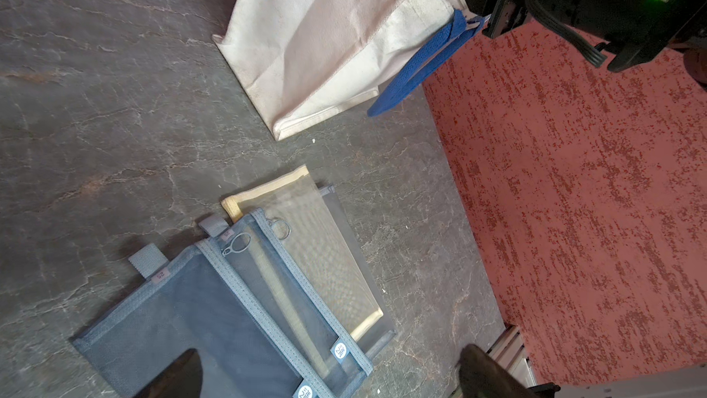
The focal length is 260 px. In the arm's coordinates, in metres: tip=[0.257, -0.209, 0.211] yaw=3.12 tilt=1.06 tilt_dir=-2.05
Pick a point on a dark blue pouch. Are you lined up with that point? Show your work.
Dark blue pouch: at (187, 327)
Where the gripper would land if lowered straight down: (196, 347)
Gap right in the picture: about -0.010 m
Gap up in the picture: about 0.016 m
Picture right, in the arm's axes = (cos(yaw), sin(yaw)) = (cos(3.12), sin(3.12)) = (-1.000, 0.022)
Picture up, in the arm's axes = (-sin(yaw), cos(yaw)) = (-0.022, -1.000)
Move = gap right * picture right + gap up * picture up = -0.010 * (-1.000, 0.022) + 0.016 * (-0.022, -1.000) = (0.010, -0.016) m
Goal = tip + move = (0.257, -0.209) + (0.010, -0.016) = (0.267, -0.225) m
Distance to move = sqrt(0.010^2 + (-0.016)^2) = 0.019 m
Lined up (within 0.02 m)? 0.019 < 0.02, so yes
